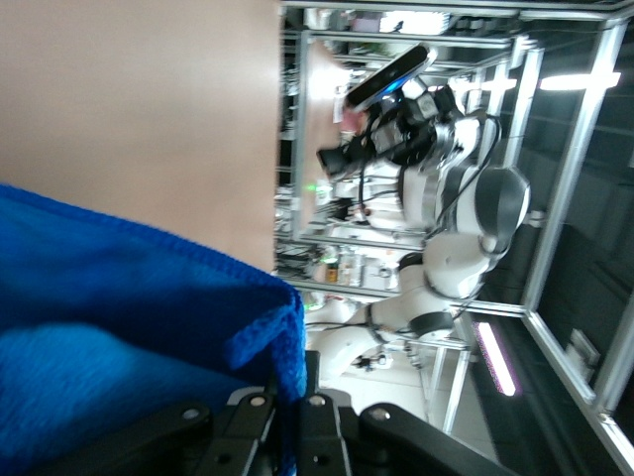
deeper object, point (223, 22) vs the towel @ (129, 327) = point (223, 22)
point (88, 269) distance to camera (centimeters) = 17.9
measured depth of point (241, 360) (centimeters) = 13.7
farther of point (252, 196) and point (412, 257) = point (252, 196)
